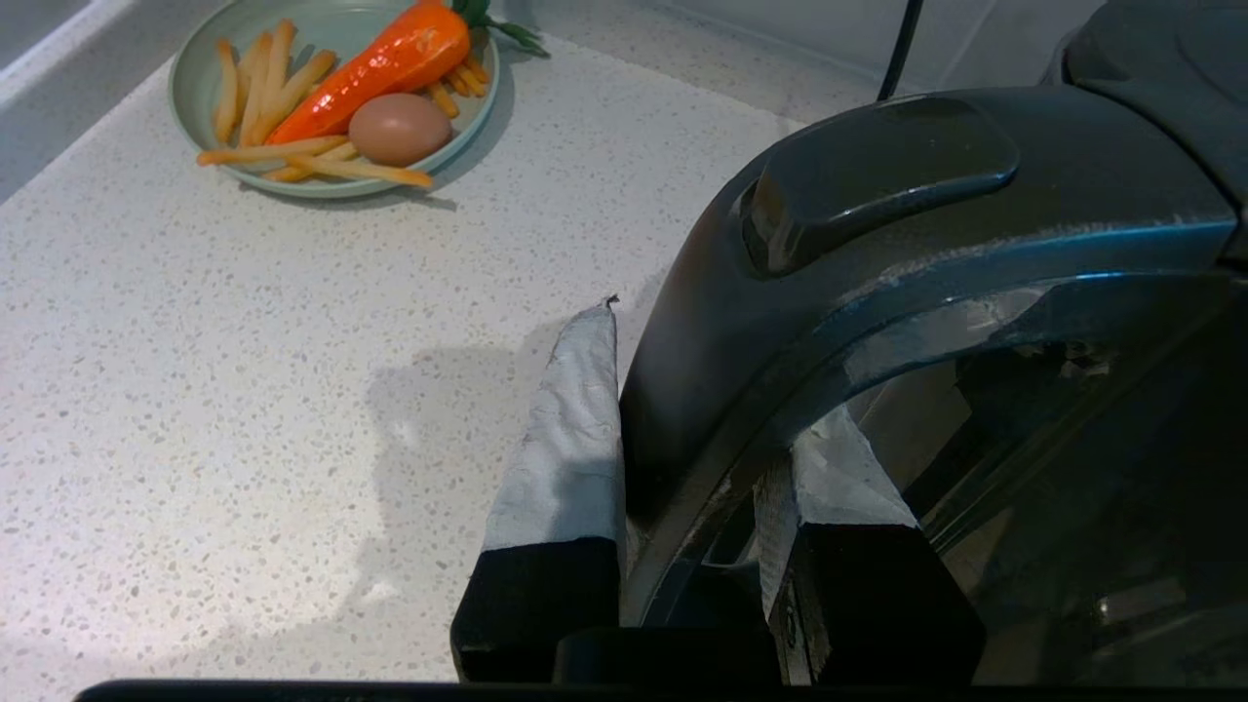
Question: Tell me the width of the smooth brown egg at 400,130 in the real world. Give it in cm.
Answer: 5.4 cm.

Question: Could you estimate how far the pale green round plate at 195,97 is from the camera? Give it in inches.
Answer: 15.6 in.

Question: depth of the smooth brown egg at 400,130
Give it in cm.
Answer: 37.4 cm.

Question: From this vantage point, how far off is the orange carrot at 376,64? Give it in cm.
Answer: 39.1 cm.

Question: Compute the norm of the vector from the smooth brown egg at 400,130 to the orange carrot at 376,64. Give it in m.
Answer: 0.055 m.

